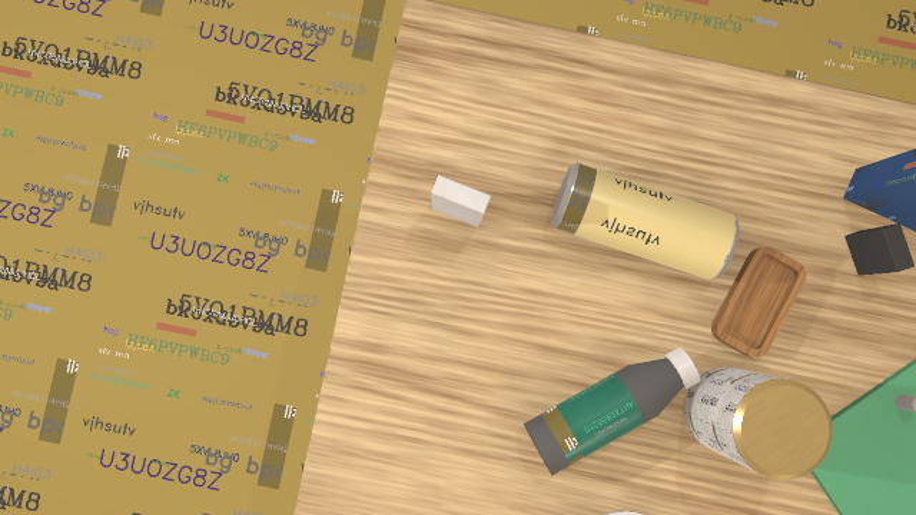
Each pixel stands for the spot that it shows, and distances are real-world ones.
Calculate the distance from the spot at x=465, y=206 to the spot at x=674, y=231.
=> ~0.162 m
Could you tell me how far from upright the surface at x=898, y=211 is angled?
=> ~0 deg
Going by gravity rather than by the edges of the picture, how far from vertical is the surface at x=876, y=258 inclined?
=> ~0 deg
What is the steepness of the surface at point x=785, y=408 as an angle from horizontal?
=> ~0 deg
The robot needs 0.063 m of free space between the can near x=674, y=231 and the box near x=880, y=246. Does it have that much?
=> yep
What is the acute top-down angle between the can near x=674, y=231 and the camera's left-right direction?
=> ~18 deg
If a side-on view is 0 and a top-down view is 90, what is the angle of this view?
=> ~86 deg
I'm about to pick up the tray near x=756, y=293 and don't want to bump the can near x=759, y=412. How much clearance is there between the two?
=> ~0.013 m
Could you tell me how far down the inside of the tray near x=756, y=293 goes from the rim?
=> ~0.008 m
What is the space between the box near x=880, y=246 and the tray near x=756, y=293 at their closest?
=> ~0.044 m
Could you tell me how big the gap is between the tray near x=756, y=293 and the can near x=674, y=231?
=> ~0.021 m
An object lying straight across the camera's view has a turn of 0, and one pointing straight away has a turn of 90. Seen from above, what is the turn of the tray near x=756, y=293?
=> ~61 deg
